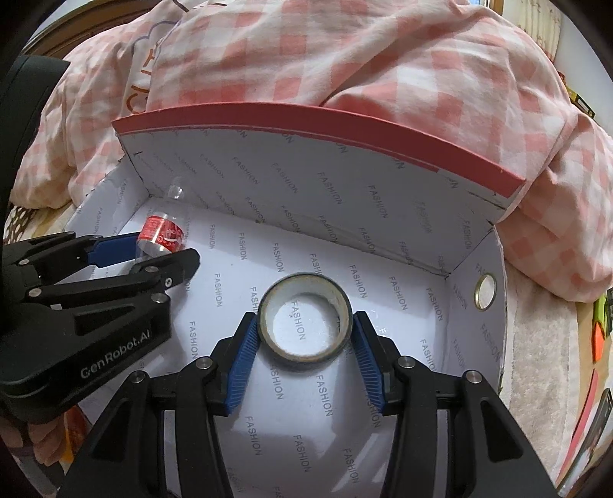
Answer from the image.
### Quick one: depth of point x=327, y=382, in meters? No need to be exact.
0.11 m.

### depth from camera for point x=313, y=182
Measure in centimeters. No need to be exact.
12 cm.

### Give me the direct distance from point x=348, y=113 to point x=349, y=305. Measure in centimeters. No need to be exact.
9 cm.

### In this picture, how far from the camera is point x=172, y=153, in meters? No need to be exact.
0.13 m.

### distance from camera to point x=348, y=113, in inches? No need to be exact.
3 in.

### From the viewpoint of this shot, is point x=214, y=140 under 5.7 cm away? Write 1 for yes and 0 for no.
0

